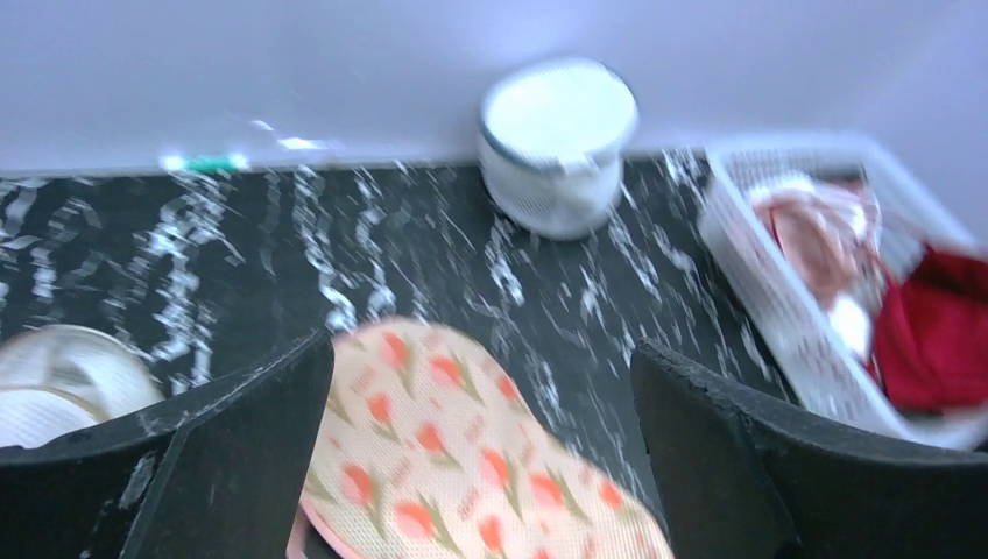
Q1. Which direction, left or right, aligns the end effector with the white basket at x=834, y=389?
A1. Right

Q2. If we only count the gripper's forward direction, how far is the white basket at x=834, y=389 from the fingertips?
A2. ~13.4 cm

